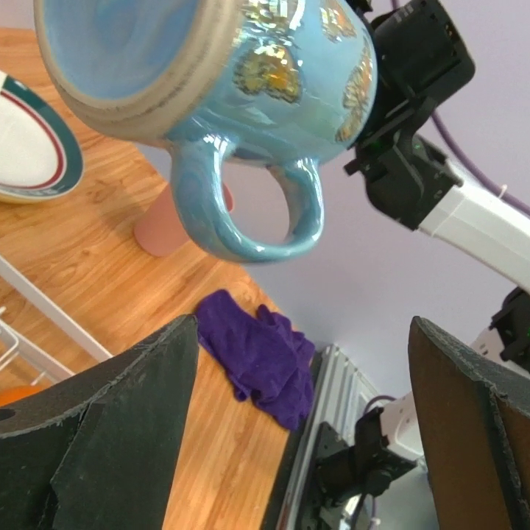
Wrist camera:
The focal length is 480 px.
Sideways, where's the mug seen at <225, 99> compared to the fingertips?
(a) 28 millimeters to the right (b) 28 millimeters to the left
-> (b)
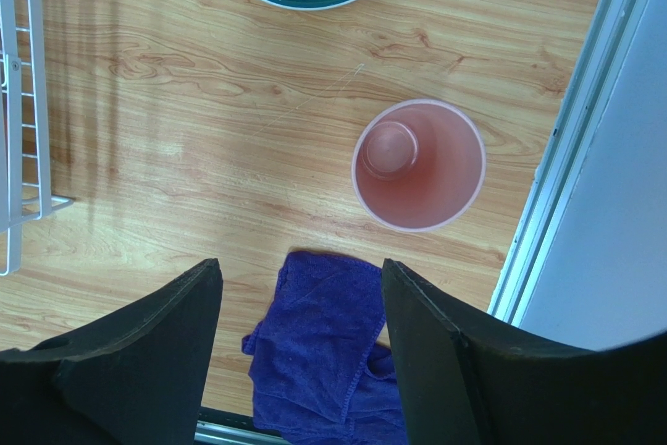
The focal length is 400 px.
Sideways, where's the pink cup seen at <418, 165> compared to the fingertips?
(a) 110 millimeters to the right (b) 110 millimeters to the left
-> (a)
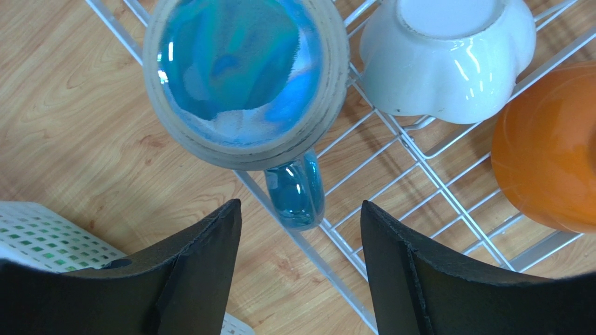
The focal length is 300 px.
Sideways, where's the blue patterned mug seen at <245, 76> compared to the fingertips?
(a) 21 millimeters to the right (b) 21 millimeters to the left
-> (b)
